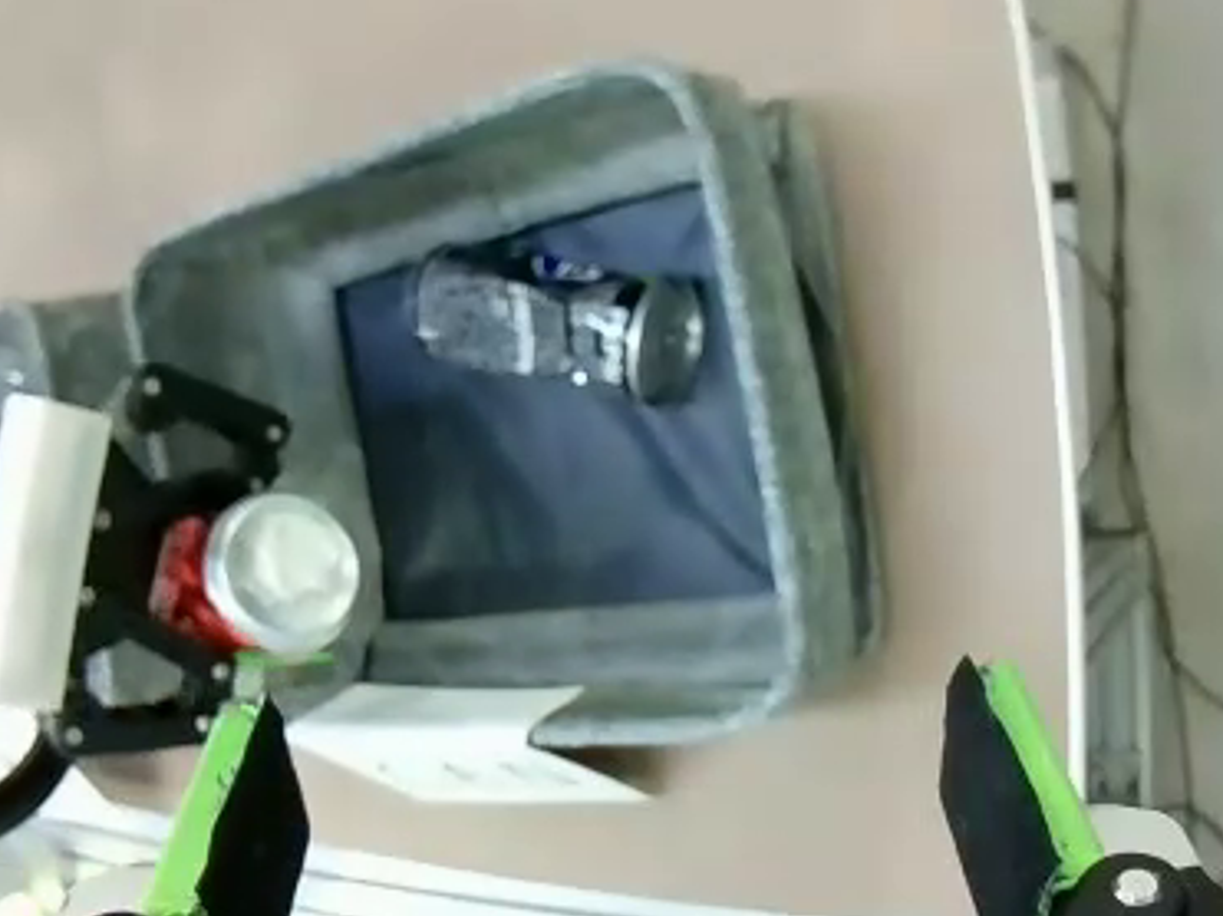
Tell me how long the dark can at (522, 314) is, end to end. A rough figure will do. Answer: It measures roughly 0.12m.
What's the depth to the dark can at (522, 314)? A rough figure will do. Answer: Close to 0.46m.
